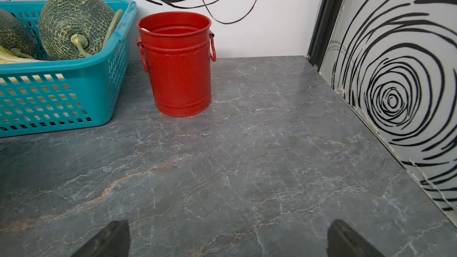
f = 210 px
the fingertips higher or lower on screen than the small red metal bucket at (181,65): lower
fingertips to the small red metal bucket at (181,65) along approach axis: 0.200 metres
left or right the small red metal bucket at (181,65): left
